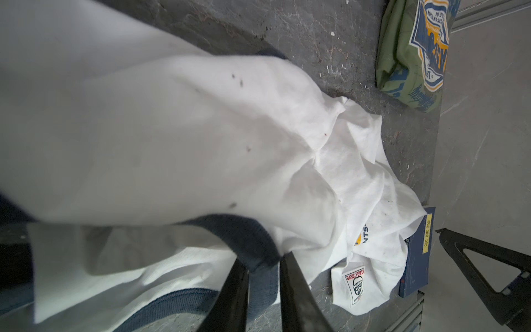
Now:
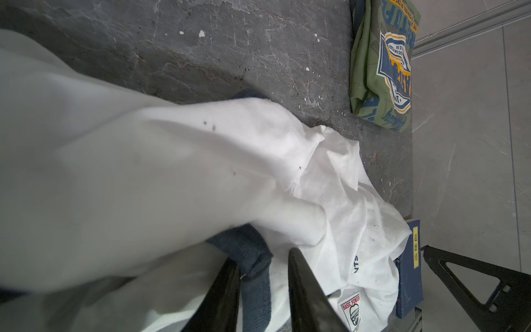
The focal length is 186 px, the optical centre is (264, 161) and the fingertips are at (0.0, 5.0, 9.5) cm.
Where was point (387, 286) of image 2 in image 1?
[395, 260]
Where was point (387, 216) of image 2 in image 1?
[403, 195]
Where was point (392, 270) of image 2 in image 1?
[402, 245]
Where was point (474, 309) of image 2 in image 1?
[486, 292]
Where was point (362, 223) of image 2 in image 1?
[376, 197]
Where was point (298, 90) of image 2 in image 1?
[320, 56]
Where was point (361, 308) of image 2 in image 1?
[365, 280]
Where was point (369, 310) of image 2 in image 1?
[372, 284]
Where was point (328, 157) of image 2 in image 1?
[348, 129]
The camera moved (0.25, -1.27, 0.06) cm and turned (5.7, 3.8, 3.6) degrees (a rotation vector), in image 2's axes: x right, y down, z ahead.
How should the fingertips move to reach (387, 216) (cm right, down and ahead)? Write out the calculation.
Same point in image 1: (403, 195)
Lens distortion: small, but non-square pixels can throw off triangulation
Depth ≈ 20.2 cm
Right of the camera ≈ 13.4 cm
Down from the camera ≈ 5.6 cm
From the fingertips = (right, down, depth) − fingertips = (13.4, 5.6, 20.2) − (0.0, 5.0, 9.5) = (13.4, 0.6, 10.7) cm
Between the fingers? no
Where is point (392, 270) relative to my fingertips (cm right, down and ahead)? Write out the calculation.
Same point in image 1: (402, 245)
Lens distortion: small, but non-square pixels can throw off triangulation
Depth ≈ 19.9 cm
Right of the camera ≈ 13.7 cm
Down from the camera ≈ 10.9 cm
From the fingertips = (right, down, depth) − fingertips = (13.7, 10.9, 19.9) − (0.0, 5.0, 9.5) = (13.7, 5.9, 10.4) cm
Between the fingers? no
